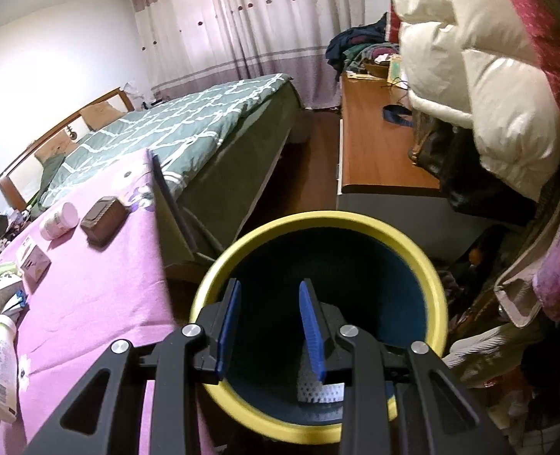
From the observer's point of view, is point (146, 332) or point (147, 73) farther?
point (147, 73)

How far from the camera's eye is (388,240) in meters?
0.237

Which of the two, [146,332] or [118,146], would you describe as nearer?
[146,332]

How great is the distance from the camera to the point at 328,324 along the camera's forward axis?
8.3cm

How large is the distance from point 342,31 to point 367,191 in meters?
2.587

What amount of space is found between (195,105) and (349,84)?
112.3cm

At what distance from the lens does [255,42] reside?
2160 millimetres

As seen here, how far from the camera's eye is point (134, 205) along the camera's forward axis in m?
0.277

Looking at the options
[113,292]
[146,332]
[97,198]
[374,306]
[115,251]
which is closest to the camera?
[146,332]

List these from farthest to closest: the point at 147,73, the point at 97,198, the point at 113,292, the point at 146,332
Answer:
the point at 147,73 → the point at 97,198 → the point at 113,292 → the point at 146,332

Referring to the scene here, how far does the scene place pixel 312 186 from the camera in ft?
5.118

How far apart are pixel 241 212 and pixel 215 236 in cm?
20.6

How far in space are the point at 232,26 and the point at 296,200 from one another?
2389mm

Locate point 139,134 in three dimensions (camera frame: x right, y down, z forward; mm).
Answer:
(-1010, -682, 1404)

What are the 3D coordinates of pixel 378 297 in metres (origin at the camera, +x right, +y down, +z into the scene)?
(0.126, 0.089, 0.276)

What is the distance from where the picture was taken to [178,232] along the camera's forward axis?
22.77 inches

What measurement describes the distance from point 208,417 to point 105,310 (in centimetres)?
13.2

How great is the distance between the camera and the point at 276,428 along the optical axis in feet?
0.414

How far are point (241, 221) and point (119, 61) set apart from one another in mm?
3096

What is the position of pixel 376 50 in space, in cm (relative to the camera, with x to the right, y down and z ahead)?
(76.7, -136.7, 135.1)

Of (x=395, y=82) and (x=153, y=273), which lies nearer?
(x=153, y=273)

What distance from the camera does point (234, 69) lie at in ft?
8.018

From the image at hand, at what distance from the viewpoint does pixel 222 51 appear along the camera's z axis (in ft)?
7.500
